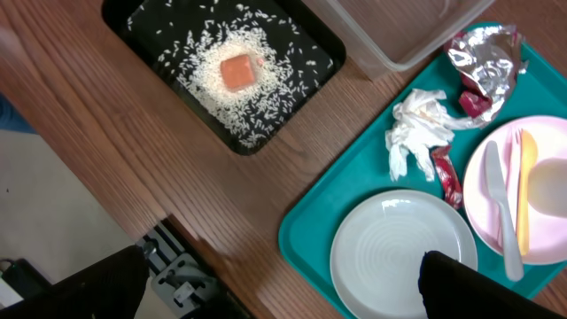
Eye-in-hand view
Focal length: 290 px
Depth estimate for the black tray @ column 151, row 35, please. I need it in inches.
About 15.2 in

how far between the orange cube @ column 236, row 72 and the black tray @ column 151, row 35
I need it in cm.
About 13.7 cm

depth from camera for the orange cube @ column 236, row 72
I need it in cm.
About 35.9 cm

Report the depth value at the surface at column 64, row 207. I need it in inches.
About 48.6 in

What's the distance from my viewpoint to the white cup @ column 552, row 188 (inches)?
About 14.0 in

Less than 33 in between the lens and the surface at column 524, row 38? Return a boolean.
True

